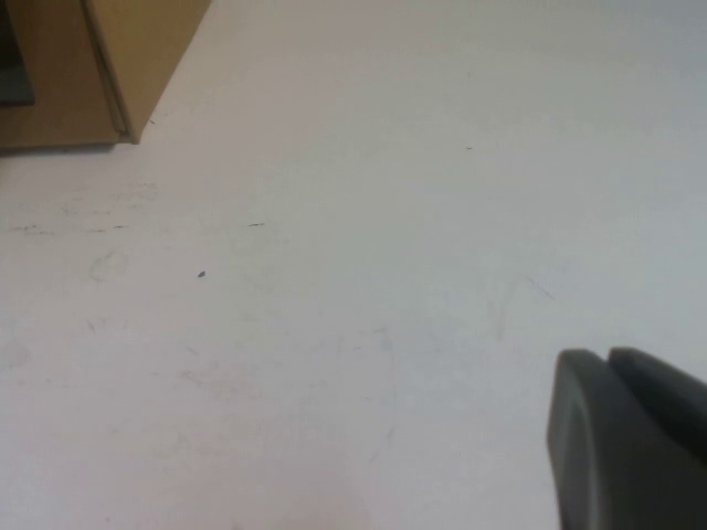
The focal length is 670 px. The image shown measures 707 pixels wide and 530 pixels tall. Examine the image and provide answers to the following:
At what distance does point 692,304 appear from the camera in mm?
300

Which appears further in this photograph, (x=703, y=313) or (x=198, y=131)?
(x=198, y=131)

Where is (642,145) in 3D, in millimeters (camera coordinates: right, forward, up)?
(177, 400, 76)

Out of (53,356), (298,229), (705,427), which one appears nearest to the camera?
(705,427)

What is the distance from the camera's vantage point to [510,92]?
46.3 centimetres

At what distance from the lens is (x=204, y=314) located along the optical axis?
1.046 feet

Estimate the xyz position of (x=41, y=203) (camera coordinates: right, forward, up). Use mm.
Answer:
(-181, 403, 41)

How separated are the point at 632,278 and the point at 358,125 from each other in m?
0.208

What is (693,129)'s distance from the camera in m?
0.409

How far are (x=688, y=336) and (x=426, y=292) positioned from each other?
113 mm

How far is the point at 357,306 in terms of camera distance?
0.315 meters

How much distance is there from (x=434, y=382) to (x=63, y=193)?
264 millimetres

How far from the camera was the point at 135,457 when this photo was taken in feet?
0.856

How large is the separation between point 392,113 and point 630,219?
176 mm

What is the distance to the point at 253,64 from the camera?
0.531 meters

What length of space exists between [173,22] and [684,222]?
39.1cm

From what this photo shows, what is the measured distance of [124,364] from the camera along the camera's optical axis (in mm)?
298

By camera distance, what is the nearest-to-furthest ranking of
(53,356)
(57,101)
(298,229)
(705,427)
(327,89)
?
(705,427) → (53,356) → (298,229) → (57,101) → (327,89)

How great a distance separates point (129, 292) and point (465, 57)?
31.8 centimetres

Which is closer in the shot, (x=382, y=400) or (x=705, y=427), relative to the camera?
(x=705, y=427)

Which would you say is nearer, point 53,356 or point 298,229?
point 53,356

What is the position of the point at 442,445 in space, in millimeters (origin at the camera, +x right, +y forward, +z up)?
(37, 254, -66)

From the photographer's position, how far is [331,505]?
0.239 meters
